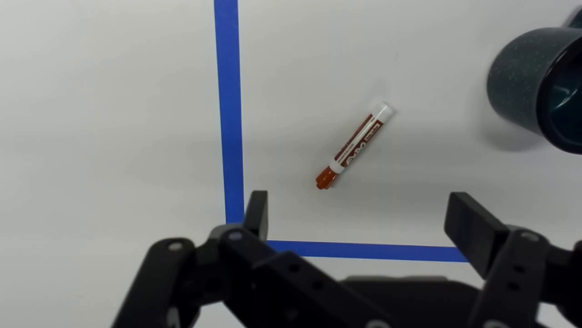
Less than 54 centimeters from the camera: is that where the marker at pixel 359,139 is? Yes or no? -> Yes
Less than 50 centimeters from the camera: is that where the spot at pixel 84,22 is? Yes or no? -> Yes
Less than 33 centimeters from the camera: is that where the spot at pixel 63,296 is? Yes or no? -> No
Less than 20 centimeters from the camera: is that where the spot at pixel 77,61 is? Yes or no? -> No
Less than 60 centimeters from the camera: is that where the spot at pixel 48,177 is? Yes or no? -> Yes
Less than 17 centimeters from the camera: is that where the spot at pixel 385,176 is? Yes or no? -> No
